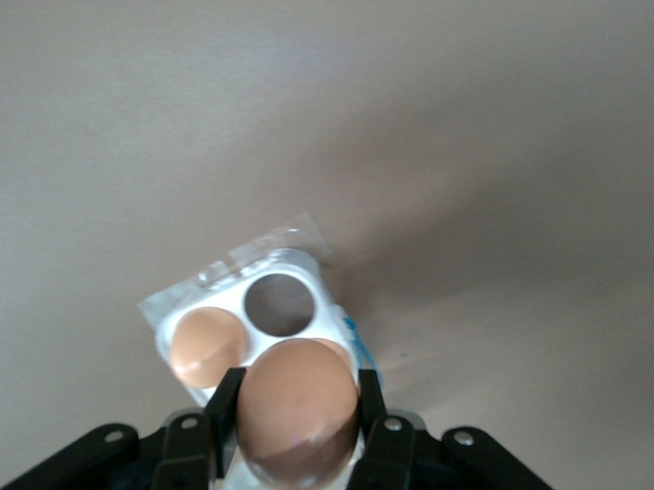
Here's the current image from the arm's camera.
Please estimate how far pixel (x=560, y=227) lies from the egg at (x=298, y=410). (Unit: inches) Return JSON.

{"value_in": 7.9}

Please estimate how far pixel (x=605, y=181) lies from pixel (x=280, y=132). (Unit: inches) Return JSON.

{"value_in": 7.6}

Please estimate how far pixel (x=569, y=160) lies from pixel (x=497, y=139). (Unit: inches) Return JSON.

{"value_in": 1.8}

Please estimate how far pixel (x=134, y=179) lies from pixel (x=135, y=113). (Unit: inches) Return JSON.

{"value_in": 1.5}

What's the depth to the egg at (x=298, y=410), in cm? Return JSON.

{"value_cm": 12.5}

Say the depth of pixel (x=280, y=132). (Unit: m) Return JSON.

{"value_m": 0.226}

